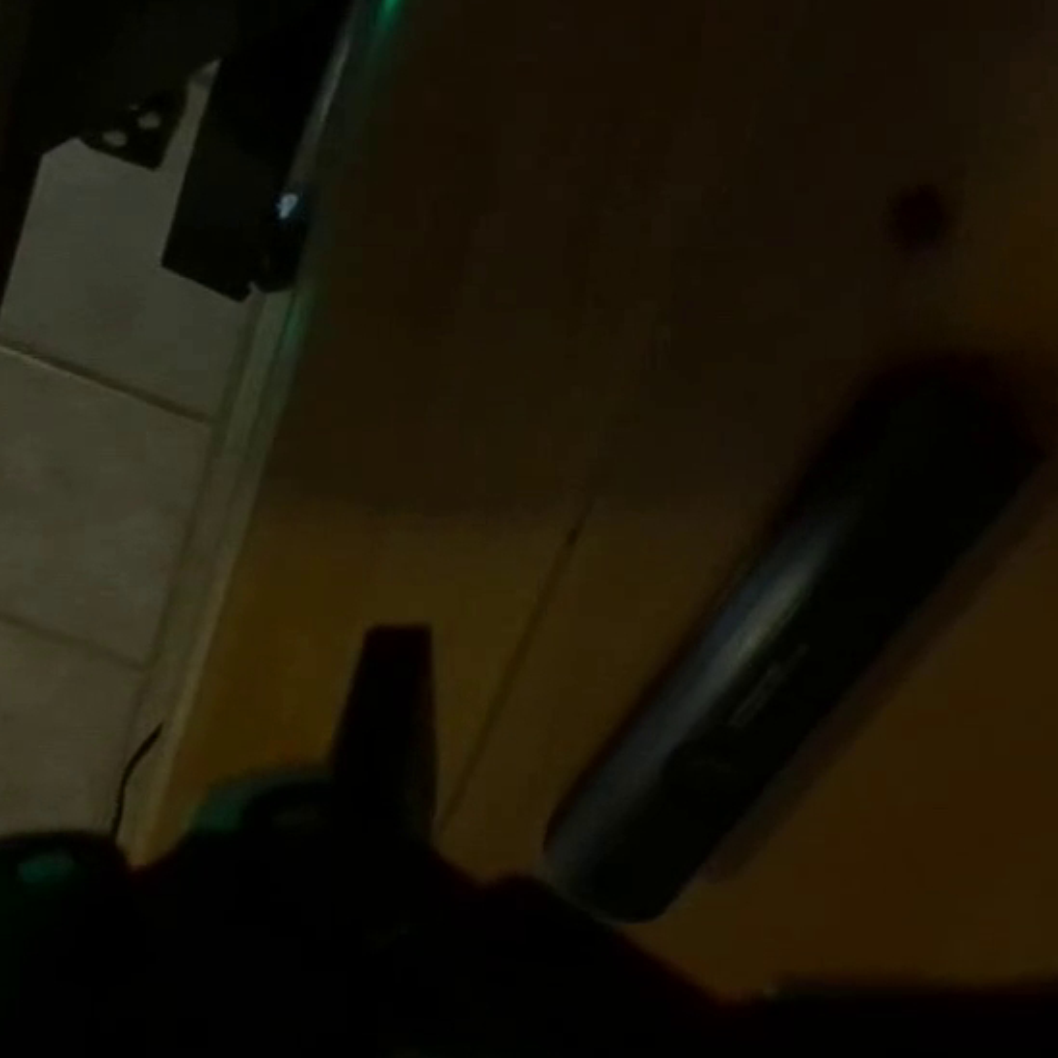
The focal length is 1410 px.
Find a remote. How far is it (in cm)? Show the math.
Position in the image: (750, 692)
Endpoints: (720, 595), (847, 695)
Apparent size = √((847 - 720)² + (695 - 595)²) = 162 px
Real size ≈ 4.0 cm
Depth = focal length · real size / apparent size = 1410 · 4.0 / 162 = 34.8 cm
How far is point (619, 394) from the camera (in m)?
0.342
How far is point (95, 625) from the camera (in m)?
1.598
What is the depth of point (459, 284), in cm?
33.2
